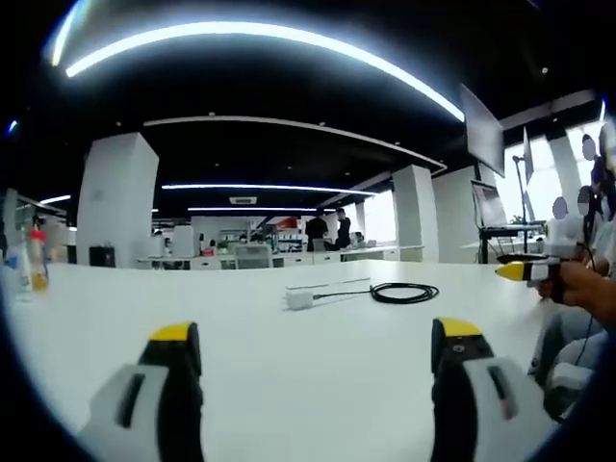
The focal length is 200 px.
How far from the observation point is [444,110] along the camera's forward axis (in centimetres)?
243.1

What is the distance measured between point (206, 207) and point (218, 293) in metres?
5.681

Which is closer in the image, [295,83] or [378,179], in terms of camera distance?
[295,83]

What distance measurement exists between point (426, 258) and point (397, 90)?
3.655 metres

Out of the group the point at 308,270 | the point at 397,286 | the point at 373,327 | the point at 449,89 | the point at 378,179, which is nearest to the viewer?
the point at 373,327

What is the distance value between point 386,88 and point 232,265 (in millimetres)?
3174

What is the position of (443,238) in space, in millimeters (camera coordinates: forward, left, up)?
(4774, -3620, -209)

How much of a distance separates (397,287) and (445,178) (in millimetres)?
5749

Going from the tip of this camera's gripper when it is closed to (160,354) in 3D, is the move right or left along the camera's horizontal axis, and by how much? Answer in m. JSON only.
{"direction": "left", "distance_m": 0.064}

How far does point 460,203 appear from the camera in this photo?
4290 millimetres

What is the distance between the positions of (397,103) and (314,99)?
1.286 m

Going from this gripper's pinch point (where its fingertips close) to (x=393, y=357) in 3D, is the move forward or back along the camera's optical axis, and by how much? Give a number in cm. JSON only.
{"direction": "forward", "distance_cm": 5.5}

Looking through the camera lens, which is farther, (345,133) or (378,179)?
(378,179)

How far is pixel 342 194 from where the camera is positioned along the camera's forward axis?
6233mm

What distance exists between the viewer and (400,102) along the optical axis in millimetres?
2447

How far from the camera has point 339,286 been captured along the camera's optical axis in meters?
0.590

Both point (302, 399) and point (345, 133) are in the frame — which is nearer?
point (302, 399)

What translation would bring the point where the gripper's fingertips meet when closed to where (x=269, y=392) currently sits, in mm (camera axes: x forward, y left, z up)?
(9, 36, -92)

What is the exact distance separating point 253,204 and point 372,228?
3780 millimetres

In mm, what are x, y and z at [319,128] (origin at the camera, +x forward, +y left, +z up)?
(2917, -105, 1611)

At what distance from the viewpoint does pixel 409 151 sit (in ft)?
12.347

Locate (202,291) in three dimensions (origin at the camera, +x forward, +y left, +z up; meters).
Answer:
(0.524, 0.328, -0.181)

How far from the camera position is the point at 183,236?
2193 mm

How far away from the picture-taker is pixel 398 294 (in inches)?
17.28

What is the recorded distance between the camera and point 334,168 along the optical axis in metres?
4.817

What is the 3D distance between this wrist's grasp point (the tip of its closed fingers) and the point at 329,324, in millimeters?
204

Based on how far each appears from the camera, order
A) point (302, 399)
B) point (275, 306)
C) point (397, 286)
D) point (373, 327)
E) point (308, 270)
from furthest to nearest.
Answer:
point (308, 270) > point (397, 286) > point (275, 306) > point (373, 327) > point (302, 399)
